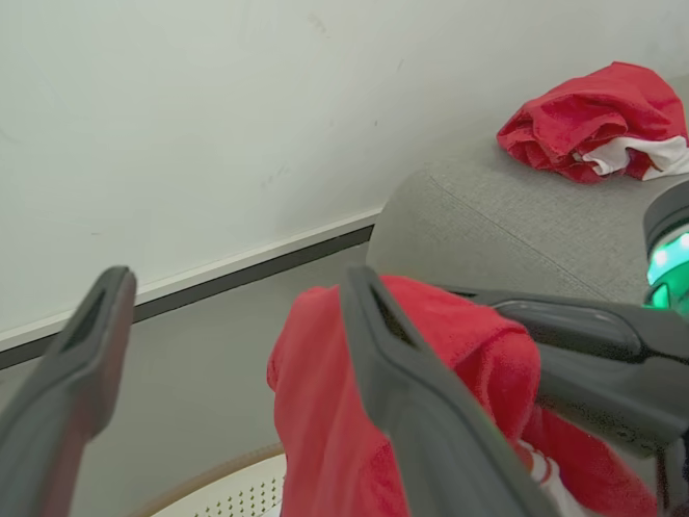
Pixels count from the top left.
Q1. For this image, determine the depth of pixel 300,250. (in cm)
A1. 95.4

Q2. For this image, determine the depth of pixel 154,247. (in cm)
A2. 75.0

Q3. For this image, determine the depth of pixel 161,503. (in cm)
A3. 46.3

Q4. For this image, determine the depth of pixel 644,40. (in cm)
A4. 121.3

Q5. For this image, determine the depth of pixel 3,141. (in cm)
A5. 52.3

